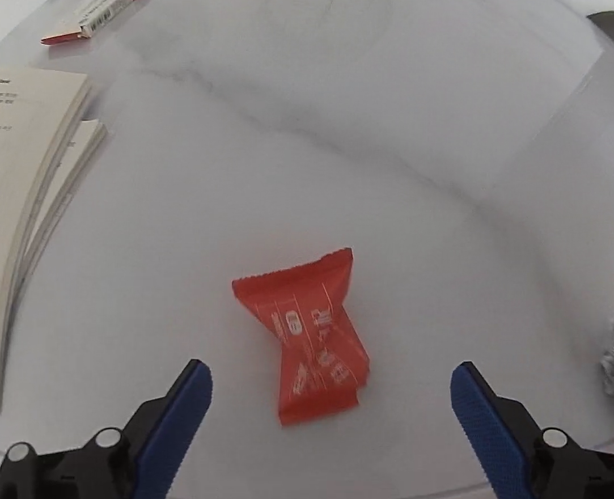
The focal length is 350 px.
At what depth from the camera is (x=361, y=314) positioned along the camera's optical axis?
175mm

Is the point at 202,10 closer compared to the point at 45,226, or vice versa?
the point at 45,226

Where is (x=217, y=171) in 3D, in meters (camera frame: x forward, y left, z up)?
(0.207, 0.055, 0.048)

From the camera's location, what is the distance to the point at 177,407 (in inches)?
3.37

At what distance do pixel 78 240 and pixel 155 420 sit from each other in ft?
0.521

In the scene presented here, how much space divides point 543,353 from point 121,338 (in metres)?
0.243

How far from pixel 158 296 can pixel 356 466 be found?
13.4 centimetres

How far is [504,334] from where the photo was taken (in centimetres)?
17.3

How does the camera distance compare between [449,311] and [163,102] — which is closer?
[449,311]

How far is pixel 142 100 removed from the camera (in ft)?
0.769

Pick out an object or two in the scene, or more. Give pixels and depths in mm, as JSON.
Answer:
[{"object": "white round table", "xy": [393, 136], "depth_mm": 226}, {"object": "red snack wrapper", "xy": [316, 332], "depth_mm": 147}]

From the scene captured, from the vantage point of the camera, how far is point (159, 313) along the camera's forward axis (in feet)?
0.559

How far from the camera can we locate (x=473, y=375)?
0.092 meters

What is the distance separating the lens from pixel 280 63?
0.833 feet

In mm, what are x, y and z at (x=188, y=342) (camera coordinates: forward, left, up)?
(165, 60, -46)

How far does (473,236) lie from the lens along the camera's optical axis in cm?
19.7

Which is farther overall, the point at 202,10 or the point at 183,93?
the point at 202,10

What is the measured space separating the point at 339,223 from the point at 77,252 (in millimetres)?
161
